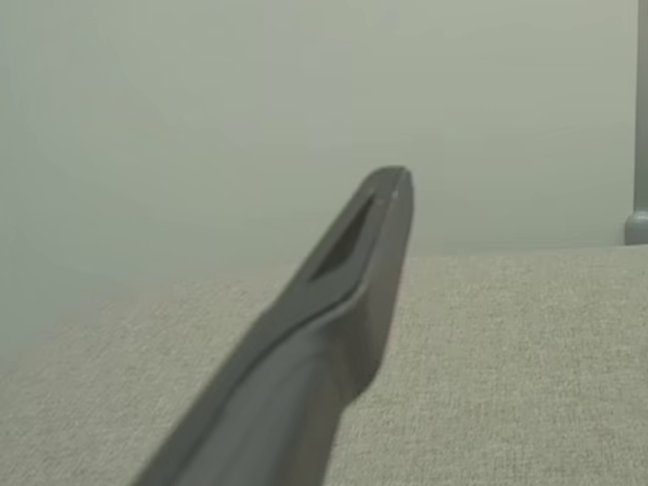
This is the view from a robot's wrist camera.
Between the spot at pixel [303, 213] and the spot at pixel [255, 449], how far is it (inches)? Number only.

28.8

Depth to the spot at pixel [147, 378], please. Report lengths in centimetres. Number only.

41.8

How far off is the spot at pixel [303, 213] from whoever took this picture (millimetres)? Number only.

799

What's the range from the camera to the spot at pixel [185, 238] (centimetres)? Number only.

84.0

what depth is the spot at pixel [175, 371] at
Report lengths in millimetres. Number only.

415

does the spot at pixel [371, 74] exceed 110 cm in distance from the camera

no

